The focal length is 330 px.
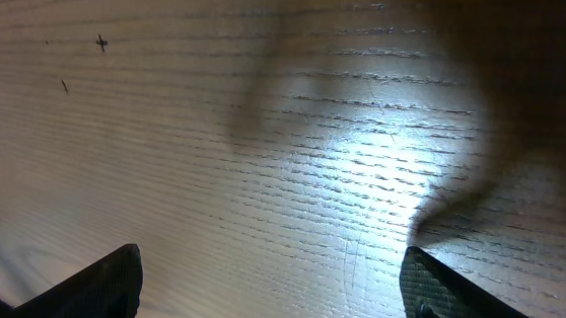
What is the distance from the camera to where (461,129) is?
0.078m

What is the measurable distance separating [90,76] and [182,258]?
96 mm

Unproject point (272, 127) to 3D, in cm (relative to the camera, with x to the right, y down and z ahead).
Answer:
(-0.3, -1.0, 10.1)

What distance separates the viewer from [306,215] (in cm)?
11.3

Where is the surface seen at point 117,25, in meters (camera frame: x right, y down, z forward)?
(-0.056, -0.045, 0.106)

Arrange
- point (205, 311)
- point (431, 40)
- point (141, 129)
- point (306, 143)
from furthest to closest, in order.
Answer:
point (205, 311) > point (141, 129) > point (306, 143) > point (431, 40)

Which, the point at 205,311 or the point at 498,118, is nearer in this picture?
the point at 498,118

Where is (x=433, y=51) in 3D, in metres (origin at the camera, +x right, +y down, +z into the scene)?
(0.033, -0.024, 0.072)

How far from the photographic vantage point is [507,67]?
0.223 feet

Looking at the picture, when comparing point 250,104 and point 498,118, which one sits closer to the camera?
point 498,118

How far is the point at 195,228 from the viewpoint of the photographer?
14.7 centimetres

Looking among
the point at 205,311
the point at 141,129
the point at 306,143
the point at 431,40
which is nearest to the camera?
the point at 431,40

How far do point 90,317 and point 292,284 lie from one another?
8.3cm

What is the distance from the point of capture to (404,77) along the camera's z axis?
77 mm

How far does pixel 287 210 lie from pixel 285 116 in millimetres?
36

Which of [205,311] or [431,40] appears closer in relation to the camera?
[431,40]

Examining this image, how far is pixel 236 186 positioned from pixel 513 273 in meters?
0.088

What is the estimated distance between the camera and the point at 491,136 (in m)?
0.076

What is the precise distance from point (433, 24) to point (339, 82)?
2.5 centimetres

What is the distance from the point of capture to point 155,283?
0.196 metres

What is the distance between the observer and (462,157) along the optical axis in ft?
0.266

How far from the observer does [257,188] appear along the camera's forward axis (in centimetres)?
11.7
